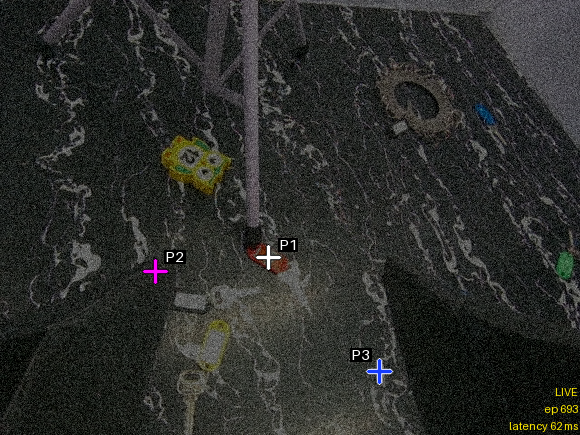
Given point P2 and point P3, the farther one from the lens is point P3.
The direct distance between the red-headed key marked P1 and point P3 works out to 17.2 cm.
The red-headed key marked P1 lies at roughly 40.2 cm from the camera.
